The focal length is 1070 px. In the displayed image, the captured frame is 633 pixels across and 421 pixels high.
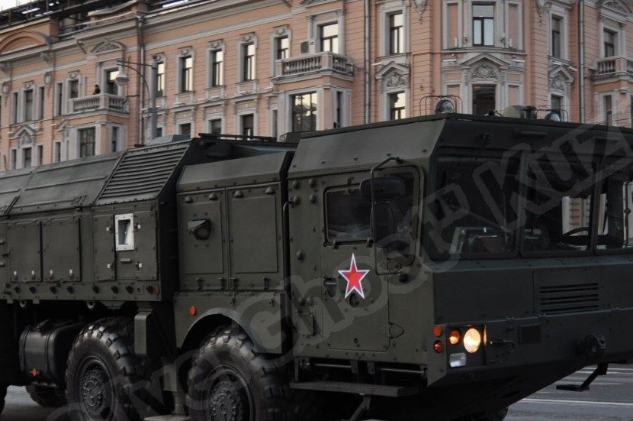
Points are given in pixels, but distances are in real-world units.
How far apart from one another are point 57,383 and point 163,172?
311 centimetres

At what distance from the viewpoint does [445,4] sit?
44224 mm

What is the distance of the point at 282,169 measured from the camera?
8935 millimetres

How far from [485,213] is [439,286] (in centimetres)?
84

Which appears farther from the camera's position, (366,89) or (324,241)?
(366,89)

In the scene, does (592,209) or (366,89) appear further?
(366,89)

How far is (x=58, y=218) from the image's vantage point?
11.6 m

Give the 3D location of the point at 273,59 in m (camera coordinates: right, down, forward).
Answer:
(-1.94, -7.02, 50.42)

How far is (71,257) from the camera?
1136cm

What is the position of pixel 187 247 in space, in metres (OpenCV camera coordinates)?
(-1.17, 0.34, 9.94)

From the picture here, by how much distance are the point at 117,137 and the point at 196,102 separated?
5.83m

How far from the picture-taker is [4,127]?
64.4 m

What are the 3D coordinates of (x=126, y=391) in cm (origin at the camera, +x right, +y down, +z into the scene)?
(-178, 170, 1023)

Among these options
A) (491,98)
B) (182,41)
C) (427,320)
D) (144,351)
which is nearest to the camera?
(427,320)

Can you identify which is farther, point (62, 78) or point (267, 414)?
point (62, 78)

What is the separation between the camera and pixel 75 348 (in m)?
11.1

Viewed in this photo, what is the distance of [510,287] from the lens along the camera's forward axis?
793cm

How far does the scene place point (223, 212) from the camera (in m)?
9.50

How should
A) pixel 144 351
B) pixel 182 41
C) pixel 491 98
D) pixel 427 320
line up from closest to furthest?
pixel 427 320 < pixel 144 351 < pixel 491 98 < pixel 182 41

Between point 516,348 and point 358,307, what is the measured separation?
1.23m

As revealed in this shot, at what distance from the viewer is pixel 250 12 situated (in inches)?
2029

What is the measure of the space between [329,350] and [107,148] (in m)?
49.4

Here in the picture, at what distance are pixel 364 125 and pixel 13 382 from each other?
21.4ft
